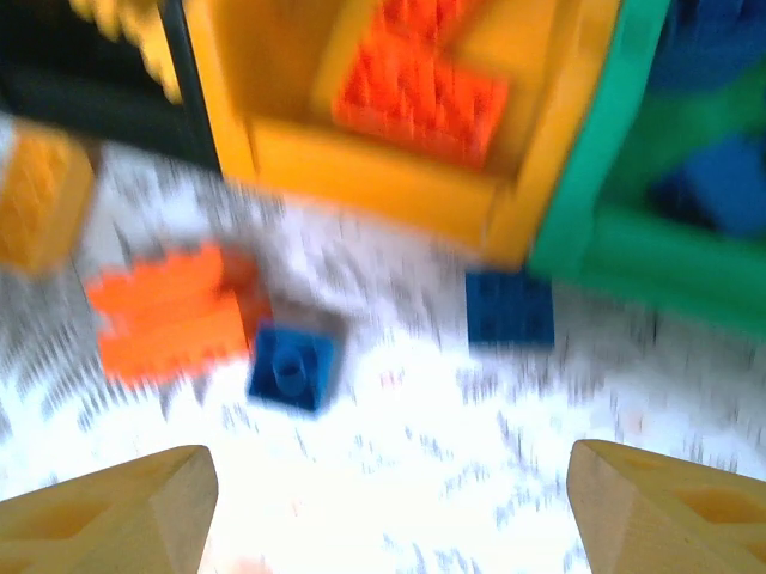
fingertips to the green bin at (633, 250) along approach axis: 6.6 centimetres
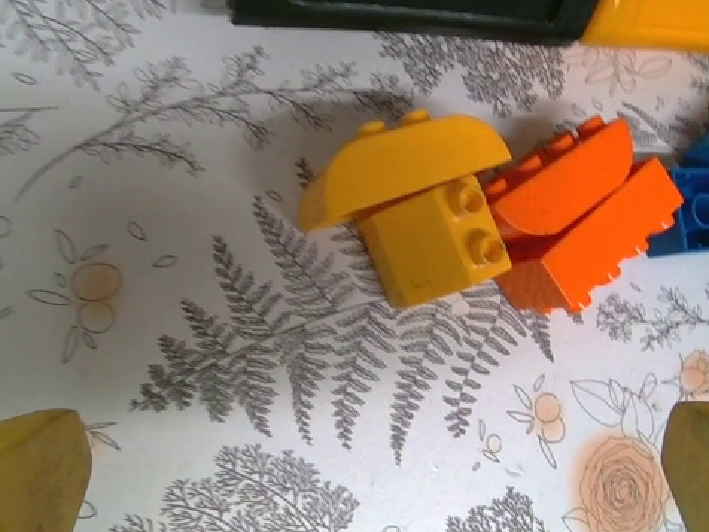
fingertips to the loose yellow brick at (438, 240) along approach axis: 8.5 centimetres
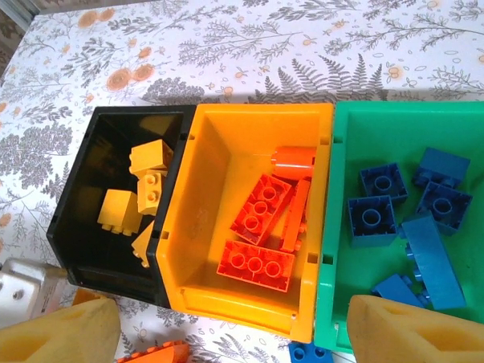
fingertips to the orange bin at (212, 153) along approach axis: 21.7 centimetres
